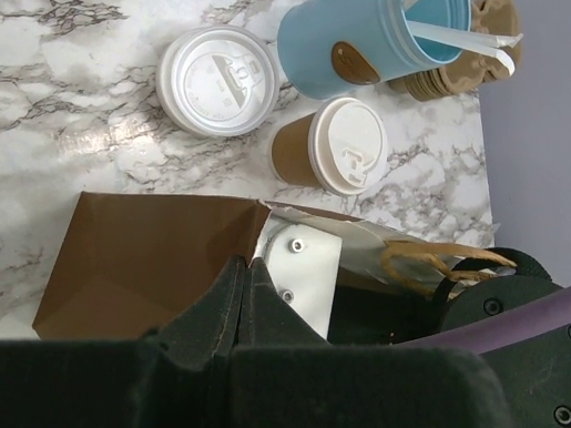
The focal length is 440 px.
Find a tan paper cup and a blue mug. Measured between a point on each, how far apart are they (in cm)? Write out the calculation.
Tan paper cup: at (333, 150), depth ~ 36.9 cm
Blue mug: at (345, 40), depth ~ 39.0 cm
Difference across the image ~ 10.3 cm
Depth difference = 39.0 - 36.9 = 2.1 cm
Total distance = sqrt(difference across the image**2 + depth difference**2) = sqrt(10.3**2 + 2.1**2) = 10.5 cm
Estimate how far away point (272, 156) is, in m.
0.451
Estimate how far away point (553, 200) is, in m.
0.681
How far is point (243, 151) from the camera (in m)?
0.438
